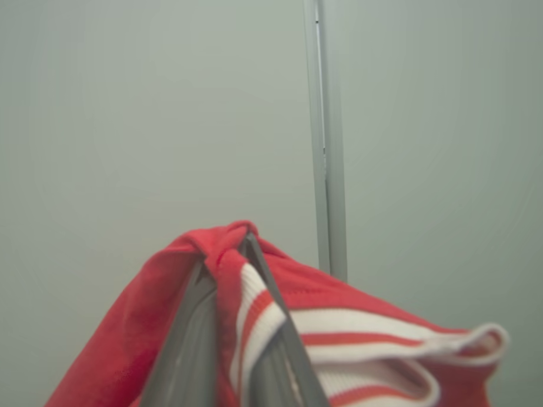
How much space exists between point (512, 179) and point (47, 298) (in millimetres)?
1008

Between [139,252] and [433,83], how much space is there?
2.662ft

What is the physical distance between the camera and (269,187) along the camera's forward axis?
0.636 m

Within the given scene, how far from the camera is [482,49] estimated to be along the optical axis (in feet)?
2.222

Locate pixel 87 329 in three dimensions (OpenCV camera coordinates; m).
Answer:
(-0.334, 0.230, 0.494)

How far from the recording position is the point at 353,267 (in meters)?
0.735

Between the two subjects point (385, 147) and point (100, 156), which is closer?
point (100, 156)

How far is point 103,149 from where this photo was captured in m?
0.498

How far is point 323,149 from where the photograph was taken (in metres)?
0.697

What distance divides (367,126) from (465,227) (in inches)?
15.80

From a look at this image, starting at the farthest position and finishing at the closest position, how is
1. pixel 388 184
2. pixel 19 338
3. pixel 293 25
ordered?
pixel 388 184 → pixel 293 25 → pixel 19 338

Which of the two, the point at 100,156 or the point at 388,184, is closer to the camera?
the point at 100,156

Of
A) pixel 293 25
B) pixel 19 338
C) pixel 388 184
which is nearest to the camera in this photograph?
pixel 19 338

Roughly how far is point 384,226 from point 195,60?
58.1 centimetres

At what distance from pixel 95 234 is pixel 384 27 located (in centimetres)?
79.1

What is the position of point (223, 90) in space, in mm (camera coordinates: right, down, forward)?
(-98, -230, 587)

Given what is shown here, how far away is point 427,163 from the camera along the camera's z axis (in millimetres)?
797

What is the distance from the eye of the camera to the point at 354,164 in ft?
2.360

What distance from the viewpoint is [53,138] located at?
0.463 meters

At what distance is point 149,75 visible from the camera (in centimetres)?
52.8

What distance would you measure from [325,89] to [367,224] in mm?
336

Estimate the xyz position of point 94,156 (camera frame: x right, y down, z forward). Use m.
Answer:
(-0.320, -0.086, 0.492)

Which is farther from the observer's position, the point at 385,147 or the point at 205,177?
the point at 385,147
